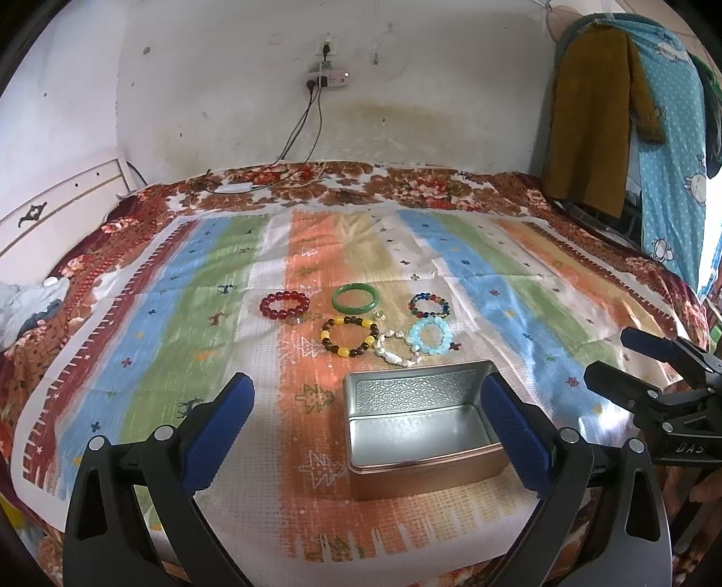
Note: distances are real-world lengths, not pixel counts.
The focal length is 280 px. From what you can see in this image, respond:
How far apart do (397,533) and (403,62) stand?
1377 millimetres

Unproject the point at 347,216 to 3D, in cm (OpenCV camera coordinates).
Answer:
(-3.8, -21.7, 76.9)

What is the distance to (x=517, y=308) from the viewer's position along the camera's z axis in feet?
1.475

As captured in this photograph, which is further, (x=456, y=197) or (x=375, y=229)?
(x=456, y=197)

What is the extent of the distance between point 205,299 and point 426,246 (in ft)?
1.536

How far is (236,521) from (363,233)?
24.62 inches

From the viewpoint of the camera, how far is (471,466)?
0.174 m

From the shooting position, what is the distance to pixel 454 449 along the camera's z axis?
232 millimetres

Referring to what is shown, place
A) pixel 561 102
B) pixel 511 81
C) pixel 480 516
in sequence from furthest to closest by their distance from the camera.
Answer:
pixel 511 81, pixel 561 102, pixel 480 516

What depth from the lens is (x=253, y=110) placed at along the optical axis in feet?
2.966

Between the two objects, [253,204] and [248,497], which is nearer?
[248,497]

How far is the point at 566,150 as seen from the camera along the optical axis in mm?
922

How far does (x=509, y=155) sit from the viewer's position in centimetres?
117.8

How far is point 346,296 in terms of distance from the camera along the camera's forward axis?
452 millimetres

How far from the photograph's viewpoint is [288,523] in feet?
0.530

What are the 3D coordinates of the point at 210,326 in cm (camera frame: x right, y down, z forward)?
(-21.8, 4.7, 36.3)

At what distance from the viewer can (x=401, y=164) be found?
114.7cm

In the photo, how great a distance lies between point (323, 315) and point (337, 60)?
3.498 feet

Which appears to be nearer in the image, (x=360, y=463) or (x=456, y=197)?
(x=360, y=463)

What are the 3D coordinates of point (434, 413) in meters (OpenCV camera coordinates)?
(0.076, 0.125, 0.267)

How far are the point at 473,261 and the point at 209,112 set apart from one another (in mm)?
1147

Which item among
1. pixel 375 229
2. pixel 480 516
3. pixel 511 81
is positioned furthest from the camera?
pixel 511 81

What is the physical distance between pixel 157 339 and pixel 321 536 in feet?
1.120
